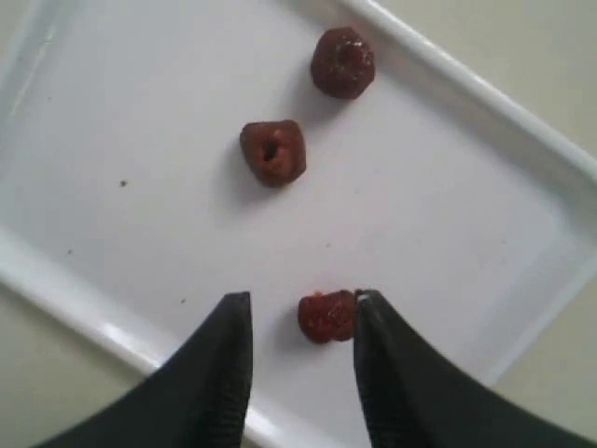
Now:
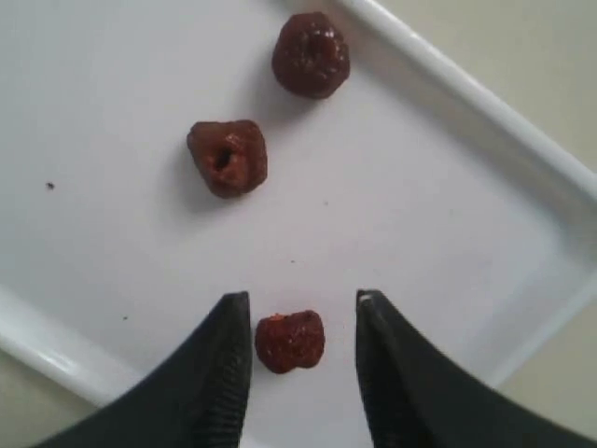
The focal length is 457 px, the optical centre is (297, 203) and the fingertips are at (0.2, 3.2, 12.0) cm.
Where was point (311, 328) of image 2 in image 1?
[346, 303]
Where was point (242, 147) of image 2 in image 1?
[286, 141]
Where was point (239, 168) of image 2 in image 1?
[284, 159]
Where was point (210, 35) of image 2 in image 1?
[258, 49]
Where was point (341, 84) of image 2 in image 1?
[368, 86]
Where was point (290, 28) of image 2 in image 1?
[326, 40]
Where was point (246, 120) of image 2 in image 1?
[289, 120]
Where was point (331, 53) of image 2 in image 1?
[359, 60]
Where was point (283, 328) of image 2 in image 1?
[322, 302]
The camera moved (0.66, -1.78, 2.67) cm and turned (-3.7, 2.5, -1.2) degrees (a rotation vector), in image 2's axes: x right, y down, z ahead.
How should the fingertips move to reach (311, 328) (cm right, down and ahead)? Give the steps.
Match in image 1: (346, 303)
Lens distortion: small
Without the rotation = (346, 303) rotated by (3.7, -2.5, 1.2) degrees = (324, 273)
Parallax in y = 273 - 328 = -55 px
Pixels from centre = 273 - 203 = 70 px
Depth = (focal length · move down - pixels from centre · move ahead) / parallax = (457 · (-1.78) - 70 · 2.67) / (-55) = (-813.46 - 186.9) / (-55) = -1000.36 / (-55) = 18.2 cm
Right of the camera = (x - centre x) · depth / focal length = (311 - 297) · 18.2 / 457 = 0.6 cm
Down from the camera = (y - centre y) · depth / focal length = (328 - 203) · 18.2 / 457 = 5.0 cm
Offset = (right, down, depth) - fingertips = (0.6, 5.0, 18.2) - (0.2, 3.2, 12.0) = (0.4, 1.8, 6.2) cm
Would closing now pinch that exact spot? no
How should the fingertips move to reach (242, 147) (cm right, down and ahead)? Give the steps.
Match in image 1: (286, 141)
Lens distortion: small
Without the rotation = (286, 141) rotated by (3.7, -2.5, 1.2) degrees = (267, 110)
Parallax in y = 110 - 147 = -37 px
Pixels from centre = 110 - 203 = -93 px
Depth = (focal length · move down - pixels from centre · move ahead) / parallax = (457 · (-1.78) - (-93) · 2.67) / (-37) = (-813.46 - (-248.31)) / (-37) = -565.15 / (-37) = 15.3 cm
Right of the camera = (x - centre x) · depth / focal length = (242 - 297) · 15.3 / 457 = -1.8 cm
Down from the camera = (y - centre y) · depth / focal length = (147 - 203) · 15.3 / 457 = -1.9 cm
Offset = (right, down, depth) - fingertips = (-1.8, -1.9, 15.3) - (0.2, 3.2, 12.0) = (-2.0, -5.1, 3.3) cm
Would closing now pinch that exact spot? no
